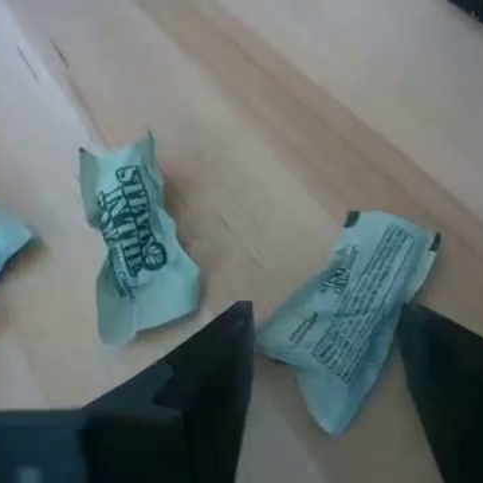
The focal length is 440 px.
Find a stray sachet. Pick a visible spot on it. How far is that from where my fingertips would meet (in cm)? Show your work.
Where the fingertips would meet: at (330, 321), depth: about 11.0 cm
Stray sachet: at (352, 309), depth: about 10.8 cm
Ahead = object depth - fingertip depth = 10.8 - 11.0 = -0.2 cm
Right of the fingertips: about 0.5 cm
Down from the fingertips: about -0.3 cm
Total distance = sqrt(ahead^2 + right^2 + down^2) = sqrt((-0.2)^2 + 0.5^2 + (-0.3)^2) = 0.6 cm
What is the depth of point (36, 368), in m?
0.11
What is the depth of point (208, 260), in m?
0.12
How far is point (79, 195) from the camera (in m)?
0.14
